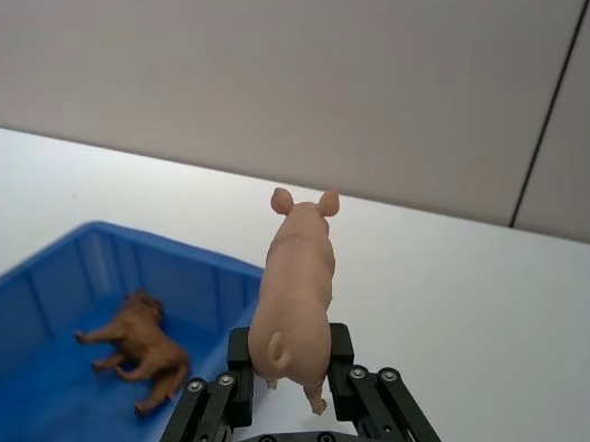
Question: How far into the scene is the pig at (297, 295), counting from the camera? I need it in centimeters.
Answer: That's 15.0cm.

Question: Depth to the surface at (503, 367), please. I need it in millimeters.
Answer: Close to 336mm.

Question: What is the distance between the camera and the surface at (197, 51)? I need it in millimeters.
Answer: The surface at (197, 51) sits about 544mm away.

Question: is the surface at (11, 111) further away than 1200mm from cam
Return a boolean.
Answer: False

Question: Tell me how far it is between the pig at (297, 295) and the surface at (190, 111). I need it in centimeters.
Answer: 49.3cm

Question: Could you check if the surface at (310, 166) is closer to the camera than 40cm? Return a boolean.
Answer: False

